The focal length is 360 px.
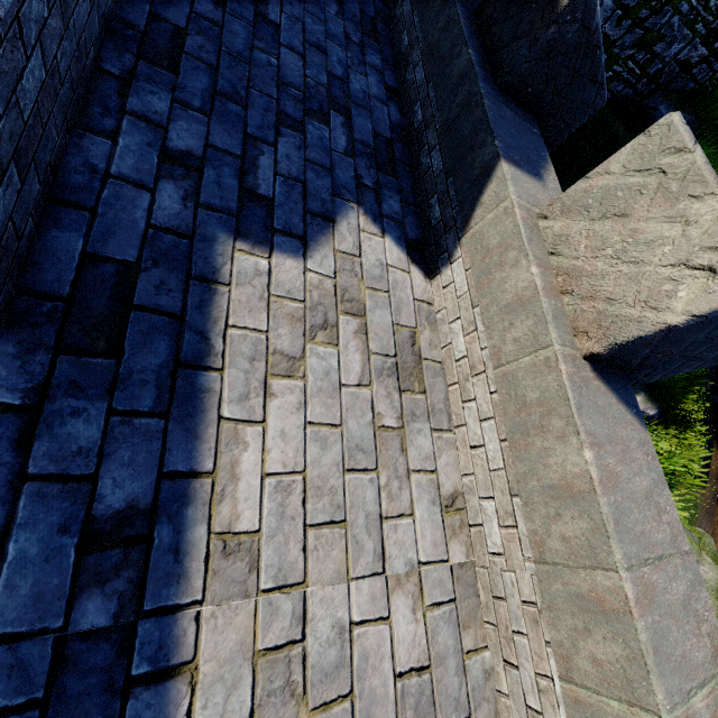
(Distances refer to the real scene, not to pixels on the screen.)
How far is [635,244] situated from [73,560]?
3592 mm

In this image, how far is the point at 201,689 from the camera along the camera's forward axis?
1.70 meters

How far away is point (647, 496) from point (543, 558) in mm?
798

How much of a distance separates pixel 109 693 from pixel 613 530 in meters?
2.60

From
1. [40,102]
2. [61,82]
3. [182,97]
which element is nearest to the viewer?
[40,102]

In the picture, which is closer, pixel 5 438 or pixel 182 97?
pixel 5 438

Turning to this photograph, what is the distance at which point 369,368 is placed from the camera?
115 inches

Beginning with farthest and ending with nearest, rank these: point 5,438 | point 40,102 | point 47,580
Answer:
point 40,102 → point 5,438 → point 47,580

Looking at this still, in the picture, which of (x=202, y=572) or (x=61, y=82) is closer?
(x=202, y=572)

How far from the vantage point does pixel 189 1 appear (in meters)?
3.36

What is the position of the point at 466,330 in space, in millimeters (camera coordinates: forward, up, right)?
(3166, 252, 945)

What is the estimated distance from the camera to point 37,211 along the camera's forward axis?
78.4 inches

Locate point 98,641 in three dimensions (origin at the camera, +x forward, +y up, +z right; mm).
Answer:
(1594, -1253, -1158)

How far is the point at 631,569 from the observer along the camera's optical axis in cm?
198

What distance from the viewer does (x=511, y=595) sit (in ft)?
8.05

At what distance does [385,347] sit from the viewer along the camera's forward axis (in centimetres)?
304

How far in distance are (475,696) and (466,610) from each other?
0.46m

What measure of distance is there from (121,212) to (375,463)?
2.39 metres

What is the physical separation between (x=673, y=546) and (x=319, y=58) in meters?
5.55

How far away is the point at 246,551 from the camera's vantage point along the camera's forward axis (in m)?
2.01

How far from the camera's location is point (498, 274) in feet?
9.61

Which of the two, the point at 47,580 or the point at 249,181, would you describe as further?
the point at 249,181

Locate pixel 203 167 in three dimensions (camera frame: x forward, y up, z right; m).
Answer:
(2.79, 1.48, -1.21)
